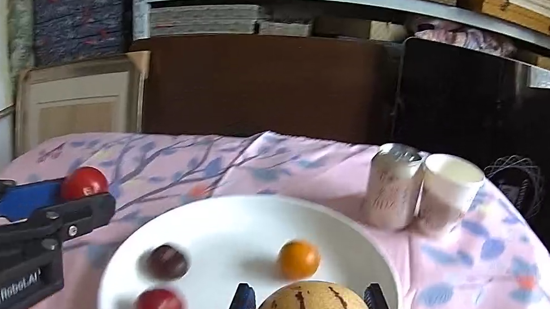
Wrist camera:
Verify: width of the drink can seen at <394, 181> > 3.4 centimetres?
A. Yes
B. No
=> A.
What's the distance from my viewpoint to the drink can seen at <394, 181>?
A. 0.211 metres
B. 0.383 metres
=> B.
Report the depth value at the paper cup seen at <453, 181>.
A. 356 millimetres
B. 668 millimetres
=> A.
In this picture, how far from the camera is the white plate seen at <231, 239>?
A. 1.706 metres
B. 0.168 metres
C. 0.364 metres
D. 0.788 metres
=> C.
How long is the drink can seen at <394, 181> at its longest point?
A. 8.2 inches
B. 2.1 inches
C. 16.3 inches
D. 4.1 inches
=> D.
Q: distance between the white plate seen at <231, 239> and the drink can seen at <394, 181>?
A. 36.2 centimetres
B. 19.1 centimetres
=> B.
